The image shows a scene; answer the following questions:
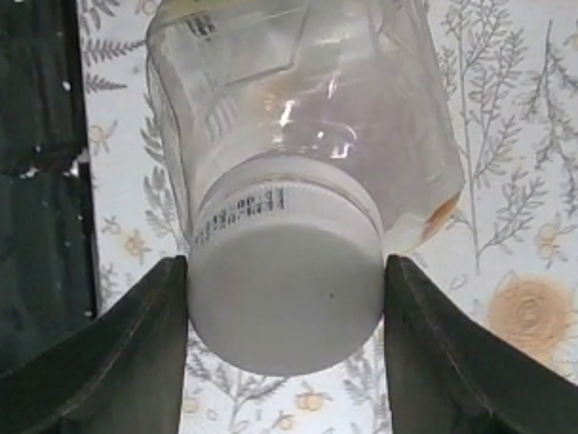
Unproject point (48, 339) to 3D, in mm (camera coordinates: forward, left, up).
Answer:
(426, 136, -69)

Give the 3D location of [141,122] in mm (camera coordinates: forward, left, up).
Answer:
(396, 78, 50)

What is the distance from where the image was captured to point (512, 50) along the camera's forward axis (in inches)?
15.08

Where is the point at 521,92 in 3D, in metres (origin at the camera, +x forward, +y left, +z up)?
(0.387, -0.122, 0.065)

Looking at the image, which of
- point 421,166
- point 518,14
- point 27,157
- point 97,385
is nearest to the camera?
point 97,385

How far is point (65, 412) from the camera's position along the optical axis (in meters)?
0.075

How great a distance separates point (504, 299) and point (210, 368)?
16.7cm

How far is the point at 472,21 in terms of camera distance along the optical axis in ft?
1.250

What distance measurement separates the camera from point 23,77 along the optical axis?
0.397m

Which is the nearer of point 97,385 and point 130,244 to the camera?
point 97,385

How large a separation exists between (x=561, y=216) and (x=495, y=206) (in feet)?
0.119

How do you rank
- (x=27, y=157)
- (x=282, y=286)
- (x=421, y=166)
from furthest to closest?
(x=27, y=157) > (x=421, y=166) > (x=282, y=286)

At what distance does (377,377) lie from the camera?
42.0cm

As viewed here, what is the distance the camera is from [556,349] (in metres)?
0.414

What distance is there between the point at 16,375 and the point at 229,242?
0.063m

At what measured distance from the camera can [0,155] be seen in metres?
0.405

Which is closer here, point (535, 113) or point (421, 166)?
point (421, 166)

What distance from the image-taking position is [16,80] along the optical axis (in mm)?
397

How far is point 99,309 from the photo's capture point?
418mm

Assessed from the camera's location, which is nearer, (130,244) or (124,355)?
(124,355)

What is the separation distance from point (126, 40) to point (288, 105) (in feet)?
0.766

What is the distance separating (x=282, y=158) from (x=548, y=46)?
0.898 ft

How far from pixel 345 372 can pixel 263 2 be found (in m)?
0.275
